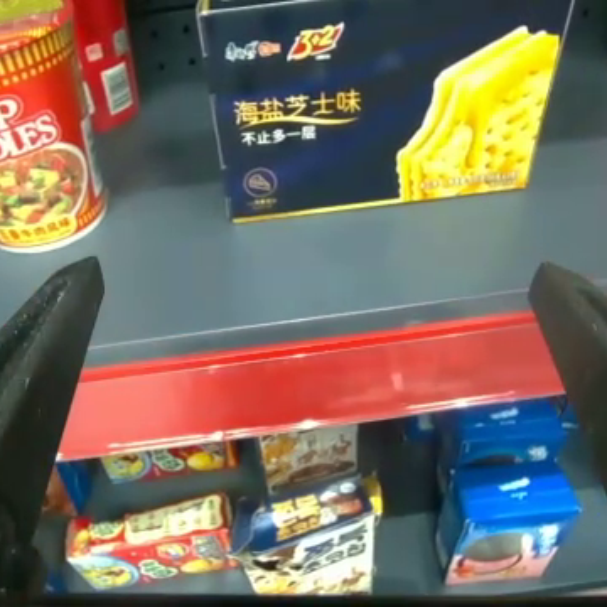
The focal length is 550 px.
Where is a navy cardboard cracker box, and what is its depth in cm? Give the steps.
Location: (388, 103)
Edge pixels: (213, 111), (545, 111)
Apparent size = 545 - 213 = 332 px
Physical size: about 16.2 cm
Distance from the camera = focal length * physical size / apparent size = 550 * 16.2 / 332 = 26.8 cm
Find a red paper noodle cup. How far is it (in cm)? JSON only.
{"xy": [4, 125], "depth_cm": 23.8}
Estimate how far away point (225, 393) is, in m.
0.25
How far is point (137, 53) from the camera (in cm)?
43.2
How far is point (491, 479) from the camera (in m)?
0.52
